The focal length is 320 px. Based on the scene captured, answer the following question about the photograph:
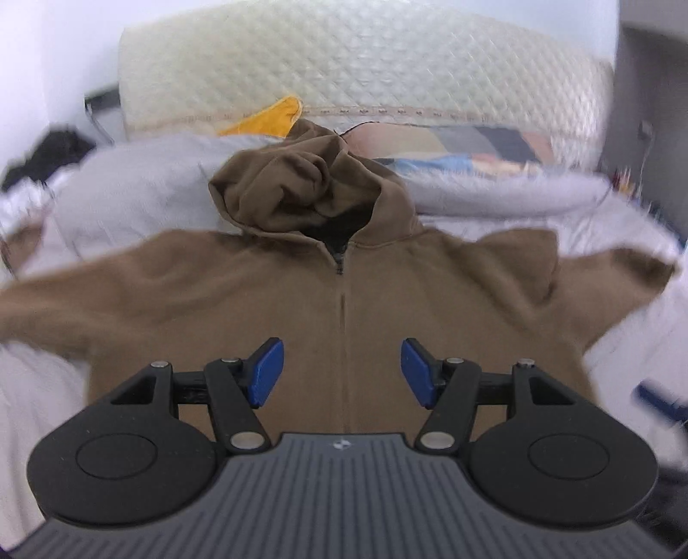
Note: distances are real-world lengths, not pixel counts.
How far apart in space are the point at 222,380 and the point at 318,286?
0.380 m

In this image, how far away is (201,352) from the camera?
355 millimetres

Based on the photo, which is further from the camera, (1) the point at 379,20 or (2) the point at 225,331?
(1) the point at 379,20

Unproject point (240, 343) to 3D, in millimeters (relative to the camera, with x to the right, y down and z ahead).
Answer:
(-130, 86, 377)

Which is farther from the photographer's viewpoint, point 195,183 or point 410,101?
point 410,101

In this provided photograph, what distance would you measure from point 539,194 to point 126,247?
2.985 feet

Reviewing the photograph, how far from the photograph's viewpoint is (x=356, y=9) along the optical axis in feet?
2.321

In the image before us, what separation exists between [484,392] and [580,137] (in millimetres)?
1351

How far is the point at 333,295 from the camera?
17.85 inches

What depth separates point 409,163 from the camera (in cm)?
64.7

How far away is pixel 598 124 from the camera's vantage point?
91.4cm

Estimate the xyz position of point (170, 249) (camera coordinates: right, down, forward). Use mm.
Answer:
(-283, -40, 467)

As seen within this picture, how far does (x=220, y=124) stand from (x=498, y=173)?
2.563ft

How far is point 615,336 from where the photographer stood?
394 millimetres

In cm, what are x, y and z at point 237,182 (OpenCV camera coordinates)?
(-18.8, -15.7, 52.3)

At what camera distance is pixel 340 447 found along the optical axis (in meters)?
0.059

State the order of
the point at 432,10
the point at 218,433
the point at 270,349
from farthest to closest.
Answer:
the point at 432,10, the point at 270,349, the point at 218,433

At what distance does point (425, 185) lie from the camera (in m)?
0.606

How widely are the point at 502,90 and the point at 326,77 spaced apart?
57.5cm

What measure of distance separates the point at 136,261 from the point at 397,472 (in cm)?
53.5

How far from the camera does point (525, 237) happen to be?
1.506ft

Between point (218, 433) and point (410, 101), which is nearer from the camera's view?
point (218, 433)

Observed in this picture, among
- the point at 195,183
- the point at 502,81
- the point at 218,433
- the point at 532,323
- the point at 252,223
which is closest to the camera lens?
the point at 218,433
